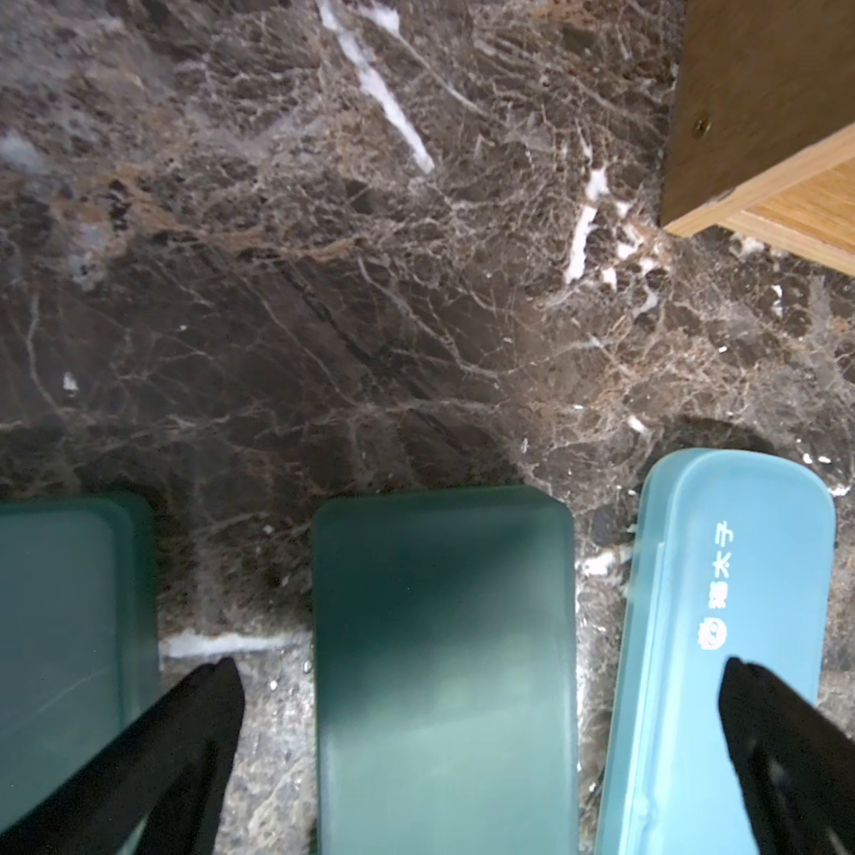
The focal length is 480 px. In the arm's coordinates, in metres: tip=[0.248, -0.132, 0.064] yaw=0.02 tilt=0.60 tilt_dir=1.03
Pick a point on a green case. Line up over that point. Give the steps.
Green case: at (442, 577)
Where the gripper would land: (457, 636)
Offset right in the image: about -0.005 m
Offset up in the image: about 0.014 m
Image right, in the arm's axes = (cos(yaw), sin(yaw)) = (cos(0.02), sin(0.02)) = (1.000, 0.020)
Image up, in the arm's axes = (-sin(yaw), cos(yaw)) = (-0.020, 1.000)
Move = offset right * image right + offset up * image up = -0.005 * (1.000, 0.020) + 0.014 * (-0.020, 1.000) = (-0.005, 0.014) m
Target = tip + move = (0.248, -0.132) + (-0.005, 0.014) = (0.243, -0.118) m
Length of the move = sqrt((-0.005)^2 + 0.014^2) = 0.015 m
Lined up before moving (within 0.02 m)? 0.015 < 0.02, so yes
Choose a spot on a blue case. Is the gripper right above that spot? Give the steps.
Blue case: at (737, 511)
Where the gripper would land: (457, 636)
Offset right in the image: about 0.096 m
Offset up in the image: about 0.023 m
Image right, in the arm's axes = (cos(yaw), sin(yaw)) = (cos(0.02), sin(0.02)) = (1.000, 0.020)
Image up, in the arm's axes = (-sin(yaw), cos(yaw)) = (-0.020, 1.000)
Move = offset right * image right + offset up * image up = 0.096 * (1.000, 0.020) + 0.023 * (-0.020, 1.000) = (0.096, 0.025) m
Target = tip + move = (0.248, -0.132) + (0.096, 0.025) = (0.344, -0.107) m
Length of the move = sqrt(0.096^2 + 0.025^2) = 0.099 m
Lined up (within 0.02 m)? 0.099 >= 0.02, so no
